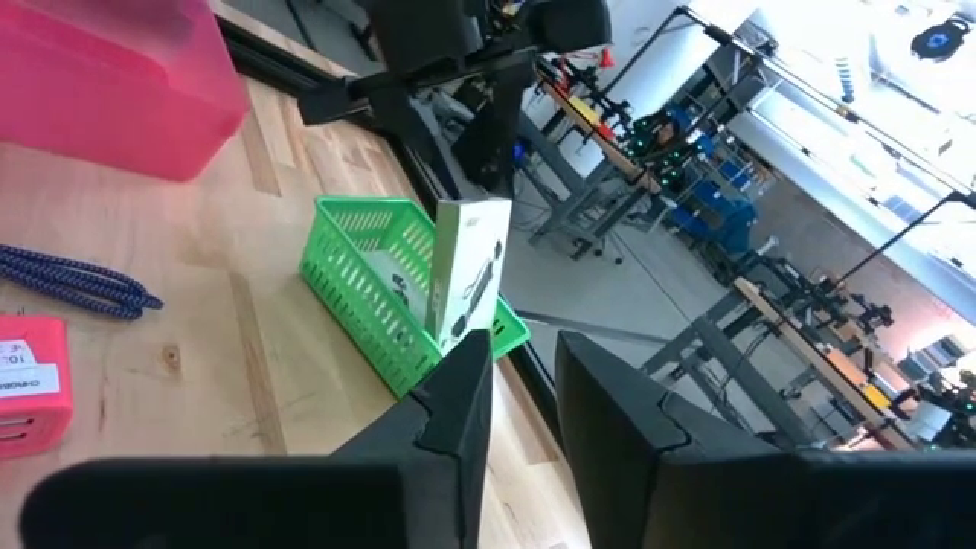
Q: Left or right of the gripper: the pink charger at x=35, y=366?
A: left
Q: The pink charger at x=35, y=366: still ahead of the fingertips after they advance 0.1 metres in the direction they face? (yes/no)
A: no
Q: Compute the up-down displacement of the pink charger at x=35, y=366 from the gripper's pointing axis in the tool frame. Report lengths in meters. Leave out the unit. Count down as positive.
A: 0.036
